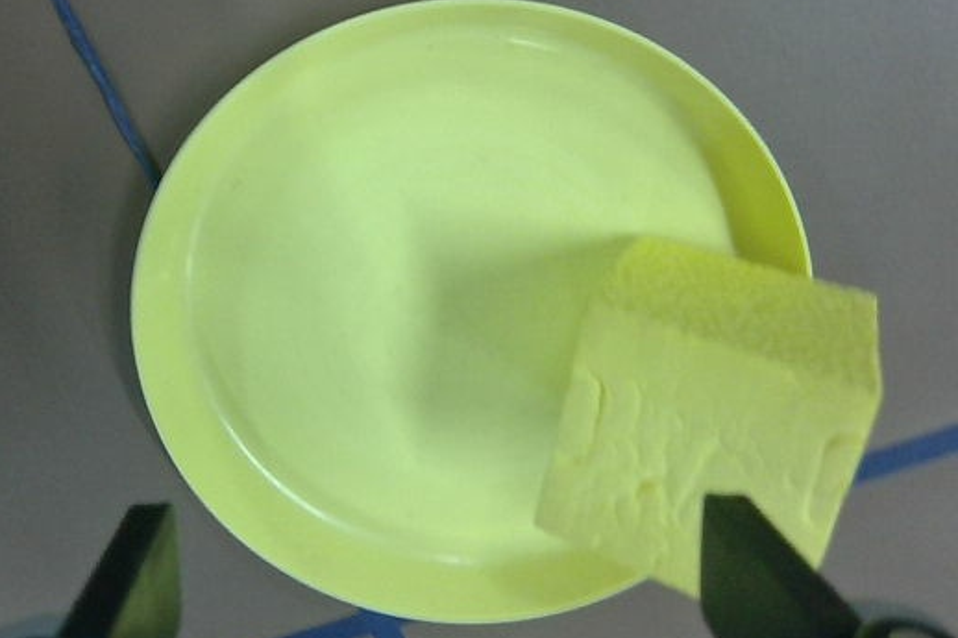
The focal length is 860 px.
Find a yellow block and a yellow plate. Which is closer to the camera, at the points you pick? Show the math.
Yellow block: at (718, 437), depth ≈ 19.7 cm
Yellow plate: at (387, 319), depth ≈ 25.5 cm
Depths: 19.7 < 25.5
Closer to the camera: yellow block
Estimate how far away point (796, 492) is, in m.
0.190
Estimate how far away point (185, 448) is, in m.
0.255
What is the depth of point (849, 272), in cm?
25.1
